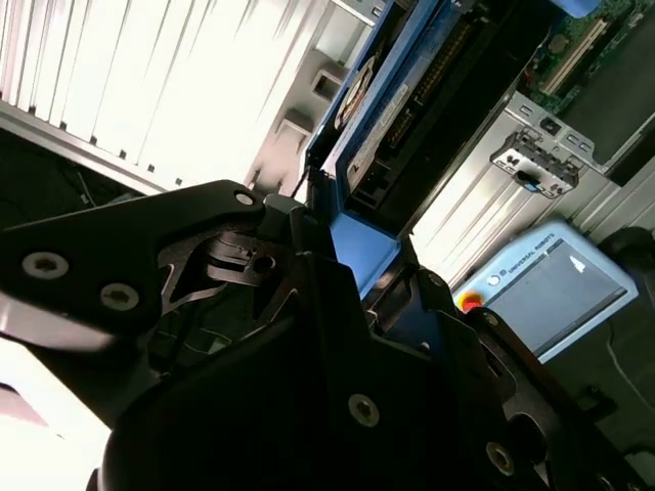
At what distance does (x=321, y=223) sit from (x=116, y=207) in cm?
5.4

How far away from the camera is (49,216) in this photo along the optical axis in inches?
58.68

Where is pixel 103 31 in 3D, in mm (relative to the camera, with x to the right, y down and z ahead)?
(-257, -246, 463)

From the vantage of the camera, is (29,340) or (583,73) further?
(583,73)

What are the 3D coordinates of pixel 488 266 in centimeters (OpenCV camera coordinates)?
(23.6, 3.3, 58.6)

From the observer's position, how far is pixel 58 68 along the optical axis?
1.589ft

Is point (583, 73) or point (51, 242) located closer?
point (51, 242)

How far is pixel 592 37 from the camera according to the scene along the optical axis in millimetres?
439

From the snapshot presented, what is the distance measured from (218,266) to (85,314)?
0.044 metres

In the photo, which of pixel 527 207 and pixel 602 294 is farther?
pixel 602 294

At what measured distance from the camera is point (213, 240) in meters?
0.102

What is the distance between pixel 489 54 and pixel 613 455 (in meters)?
0.104

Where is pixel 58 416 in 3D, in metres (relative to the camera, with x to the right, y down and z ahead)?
(-0.043, 0.028, 0.065)

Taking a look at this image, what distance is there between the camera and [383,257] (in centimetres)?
12.9

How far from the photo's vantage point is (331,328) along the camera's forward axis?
78mm

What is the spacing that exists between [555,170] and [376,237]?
366 millimetres

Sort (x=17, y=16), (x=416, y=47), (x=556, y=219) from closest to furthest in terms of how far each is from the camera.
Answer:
(x=416, y=47) → (x=17, y=16) → (x=556, y=219)

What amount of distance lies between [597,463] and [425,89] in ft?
0.335

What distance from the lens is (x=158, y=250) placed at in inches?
3.16

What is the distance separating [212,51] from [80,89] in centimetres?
17.6

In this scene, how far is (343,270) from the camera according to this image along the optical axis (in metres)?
0.096

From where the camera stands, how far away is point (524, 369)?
0.107 meters

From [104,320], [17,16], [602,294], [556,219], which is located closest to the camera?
[104,320]
